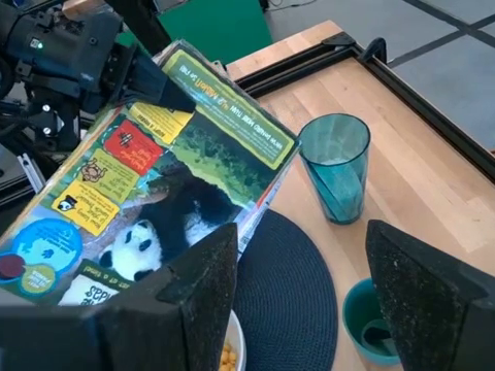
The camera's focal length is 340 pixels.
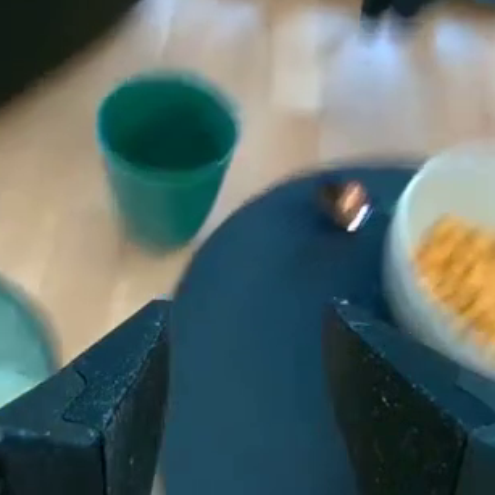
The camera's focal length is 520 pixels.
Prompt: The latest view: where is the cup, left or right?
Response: left

